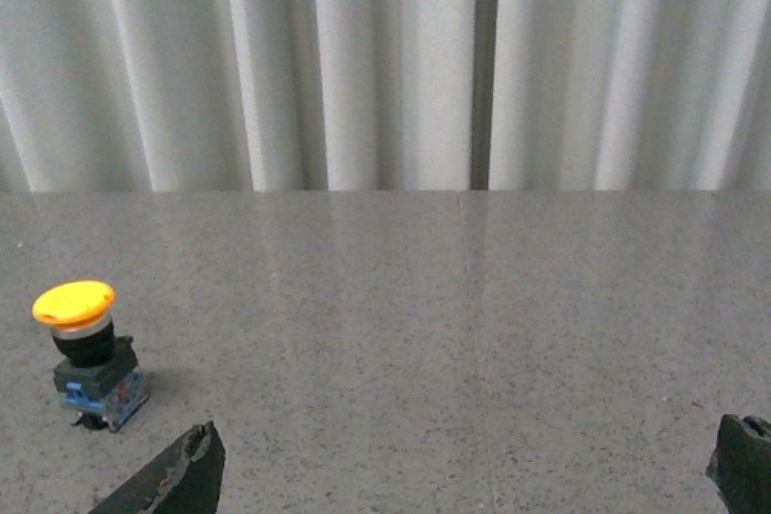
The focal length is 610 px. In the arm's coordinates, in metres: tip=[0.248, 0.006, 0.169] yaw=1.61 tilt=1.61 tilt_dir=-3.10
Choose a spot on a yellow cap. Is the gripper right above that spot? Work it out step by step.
Yellow cap: at (74, 303)
Spot straight below the gripper: below the picture
Error right in the picture ~ -0.177 m
Error up in the picture ~ 0.196 m
Picture right, in the arm's axes = (cos(yaw), sin(yaw)) = (cos(1.61), sin(1.61)) = (-0.039, 0.999)
Picture up, in the arm's axes = (-sin(yaw), cos(yaw)) = (-0.999, -0.039)
Move = error right * picture right + error up * picture up = -0.177 * (-0.039, 0.999) + 0.196 * (-0.999, -0.039) = (-0.189, -0.184) m
New position = tip + move = (0.248, 0.006) + (-0.189, -0.184) = (0.059, -0.178) m
Length of the move = sqrt((-0.189)**2 + (-0.184)**2) = 0.264 m
Lined up (within 0.02 m)? 0.264 >= 0.02, so no
